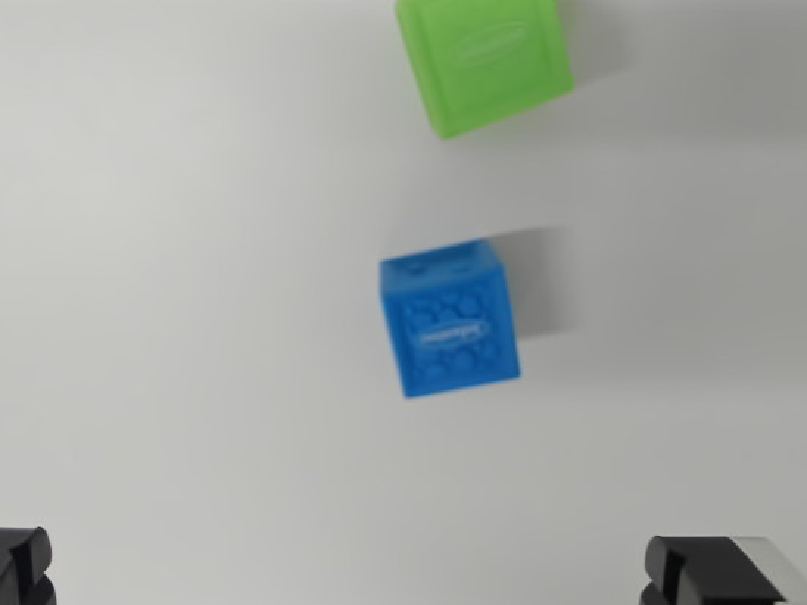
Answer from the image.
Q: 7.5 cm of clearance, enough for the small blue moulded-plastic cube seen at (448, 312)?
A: Yes.
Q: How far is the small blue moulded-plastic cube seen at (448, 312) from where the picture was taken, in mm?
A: 323 mm.
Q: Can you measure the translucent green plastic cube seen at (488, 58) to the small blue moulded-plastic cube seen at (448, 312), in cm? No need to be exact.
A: 10 cm.
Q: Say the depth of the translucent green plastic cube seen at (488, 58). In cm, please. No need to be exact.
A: 28 cm.
